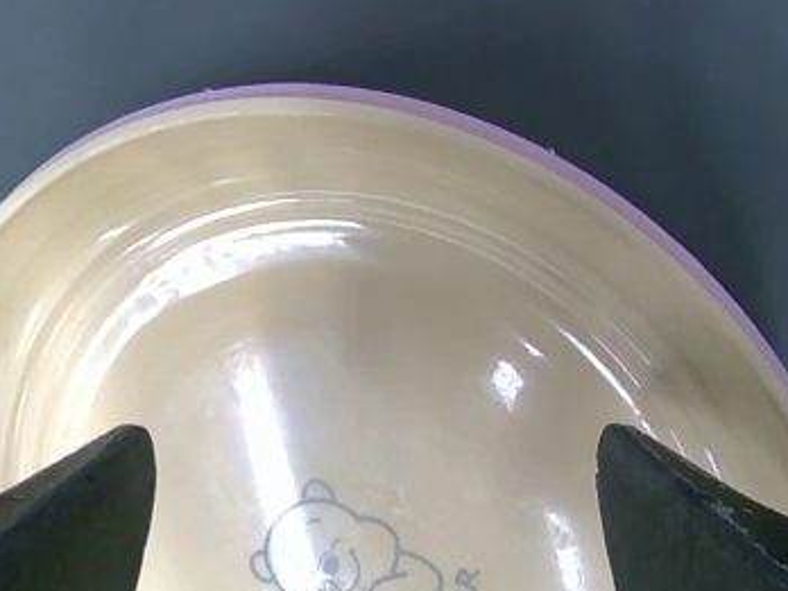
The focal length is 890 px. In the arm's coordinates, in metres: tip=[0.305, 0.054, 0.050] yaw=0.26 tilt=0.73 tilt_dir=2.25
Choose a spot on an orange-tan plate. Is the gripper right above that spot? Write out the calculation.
Orange-tan plate: at (352, 340)
Where the gripper would land: (417, 405)
Error right in the image ~ -0.012 m
Error up in the image ~ 0.012 m
Image right, in the arm's axes = (cos(yaw), sin(yaw)) = (cos(0.26), sin(0.26)) = (0.966, 0.257)
Image up, in the arm's axes = (-sin(yaw), cos(yaw)) = (-0.257, 0.966)
Move = error right * image right + error up * image up = -0.012 * (0.966, 0.257) + 0.012 * (-0.257, 0.966) = (-0.015, 0.009) m
Goal = tip + move = (0.305, 0.054) + (-0.015, 0.009) = (0.290, 0.063) m
Distance to move = sqrt((-0.015)**2 + 0.009**2) = 0.017 m
Lined up (within 0.02 m)? 0.017 < 0.02, so yes
